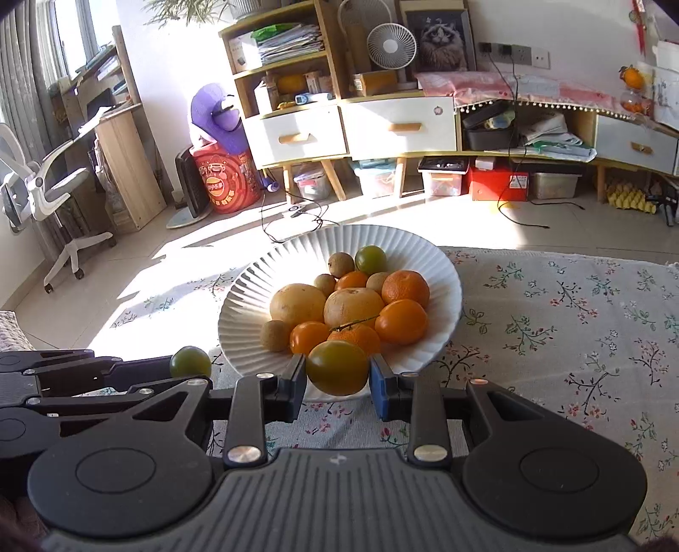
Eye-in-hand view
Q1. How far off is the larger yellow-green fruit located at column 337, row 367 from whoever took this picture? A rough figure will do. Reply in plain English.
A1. Relative to the camera, the larger yellow-green fruit located at column 337, row 367 sits at a depth of 5 in.

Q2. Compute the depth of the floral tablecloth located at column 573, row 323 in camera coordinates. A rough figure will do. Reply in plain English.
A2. The camera sees the floral tablecloth located at column 573, row 323 at a depth of 9 in.

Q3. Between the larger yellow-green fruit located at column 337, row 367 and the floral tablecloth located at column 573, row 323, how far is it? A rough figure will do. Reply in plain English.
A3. The real-world distance between the floral tablecloth located at column 573, row 323 and the larger yellow-green fruit located at column 337, row 367 is approximately 9 in.

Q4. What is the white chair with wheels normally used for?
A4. It is normally used for sitting at a desk.

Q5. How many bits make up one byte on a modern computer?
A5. Eight bits

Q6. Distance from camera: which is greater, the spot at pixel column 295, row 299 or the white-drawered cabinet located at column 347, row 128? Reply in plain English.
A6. Depth comparison of the spot at pixel column 295, row 299 and the white-drawered cabinet located at column 347, row 128: the farther is the white-drawered cabinet located at column 347, row 128.

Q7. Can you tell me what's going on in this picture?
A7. A black gripper holds a round fruit in front of a white plate of mixed fruit on a patterned cloth, with a sunlit room behind it.

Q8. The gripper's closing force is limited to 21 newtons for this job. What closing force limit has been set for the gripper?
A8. The limit is 21 newtons.

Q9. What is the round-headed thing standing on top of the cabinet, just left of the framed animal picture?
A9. It is a small white electric fan.

